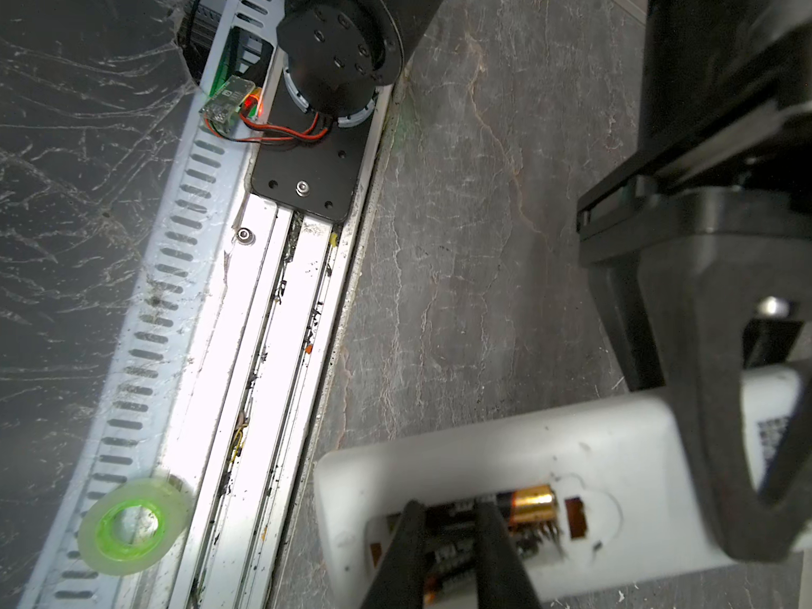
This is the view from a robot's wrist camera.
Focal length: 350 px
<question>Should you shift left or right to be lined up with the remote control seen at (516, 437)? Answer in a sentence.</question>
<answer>With respect to the fingers, the remote control seen at (516, 437) is located on the right.</answer>
